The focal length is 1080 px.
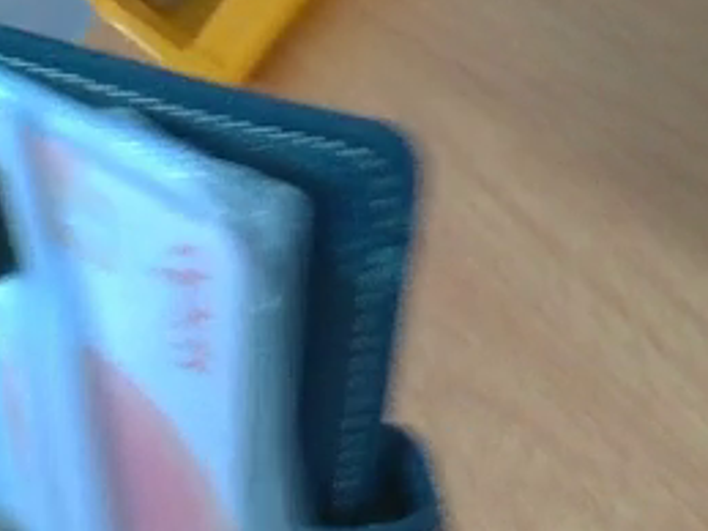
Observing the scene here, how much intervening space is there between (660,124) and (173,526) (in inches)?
12.39

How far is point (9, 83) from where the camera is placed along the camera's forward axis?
13.0 centimetres

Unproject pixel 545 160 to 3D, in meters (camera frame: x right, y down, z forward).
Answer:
(0.071, -0.039, 0.439)

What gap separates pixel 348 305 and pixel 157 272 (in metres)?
0.023

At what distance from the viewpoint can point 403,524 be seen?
0.131 meters

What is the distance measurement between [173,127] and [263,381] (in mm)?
31

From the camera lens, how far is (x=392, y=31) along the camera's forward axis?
20.10 inches

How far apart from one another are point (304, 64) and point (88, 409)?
0.406m

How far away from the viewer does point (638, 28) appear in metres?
0.441

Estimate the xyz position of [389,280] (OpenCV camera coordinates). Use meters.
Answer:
(0.003, 0.002, 0.117)

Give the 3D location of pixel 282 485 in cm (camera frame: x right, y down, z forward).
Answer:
(-0.9, 2.7, 13.3)

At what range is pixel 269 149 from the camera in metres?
0.116

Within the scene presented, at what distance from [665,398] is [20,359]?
0.893 feet

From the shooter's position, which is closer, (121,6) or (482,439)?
(482,439)

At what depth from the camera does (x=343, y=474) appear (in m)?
0.130

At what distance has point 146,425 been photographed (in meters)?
0.140

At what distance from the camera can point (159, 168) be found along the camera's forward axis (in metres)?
0.119

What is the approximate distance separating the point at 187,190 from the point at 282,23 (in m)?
0.425

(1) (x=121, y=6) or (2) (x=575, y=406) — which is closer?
(2) (x=575, y=406)

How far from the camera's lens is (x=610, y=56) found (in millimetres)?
442
